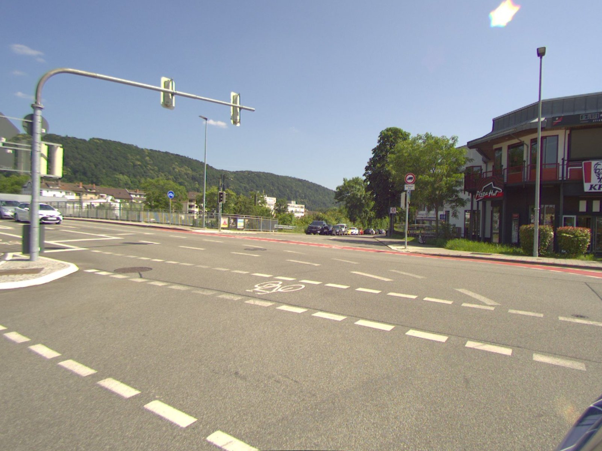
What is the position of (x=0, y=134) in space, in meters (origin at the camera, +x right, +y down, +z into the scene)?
(-7.61, -2.22, 9.47)

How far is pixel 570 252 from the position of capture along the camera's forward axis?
17319 mm

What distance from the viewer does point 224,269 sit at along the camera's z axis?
9.85 metres

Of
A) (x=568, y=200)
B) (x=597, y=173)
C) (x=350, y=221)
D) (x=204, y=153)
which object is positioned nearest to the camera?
(x=597, y=173)

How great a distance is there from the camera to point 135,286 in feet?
24.3

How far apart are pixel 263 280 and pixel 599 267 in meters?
13.5

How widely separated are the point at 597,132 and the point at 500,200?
660 centimetres

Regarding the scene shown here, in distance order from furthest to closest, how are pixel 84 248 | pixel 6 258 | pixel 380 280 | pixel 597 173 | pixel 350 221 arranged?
pixel 350 221
pixel 597 173
pixel 84 248
pixel 6 258
pixel 380 280

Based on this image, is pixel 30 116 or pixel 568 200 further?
pixel 568 200

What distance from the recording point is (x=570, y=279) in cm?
964

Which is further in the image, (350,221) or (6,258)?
(350,221)

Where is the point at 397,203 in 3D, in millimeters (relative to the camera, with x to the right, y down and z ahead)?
(10243, -2191, 39596)

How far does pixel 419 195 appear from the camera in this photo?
27.7m

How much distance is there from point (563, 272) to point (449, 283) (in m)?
5.52

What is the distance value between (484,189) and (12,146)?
24.6 metres

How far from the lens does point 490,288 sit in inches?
311

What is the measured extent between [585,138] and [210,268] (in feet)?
73.4

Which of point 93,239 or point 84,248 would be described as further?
point 93,239

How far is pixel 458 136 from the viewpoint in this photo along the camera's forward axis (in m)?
24.3

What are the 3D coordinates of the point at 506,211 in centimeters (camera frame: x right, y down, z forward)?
(1276, -86, 2318)

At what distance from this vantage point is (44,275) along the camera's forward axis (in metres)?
7.96

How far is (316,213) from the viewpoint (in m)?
57.7

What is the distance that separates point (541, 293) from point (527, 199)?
60.5 ft
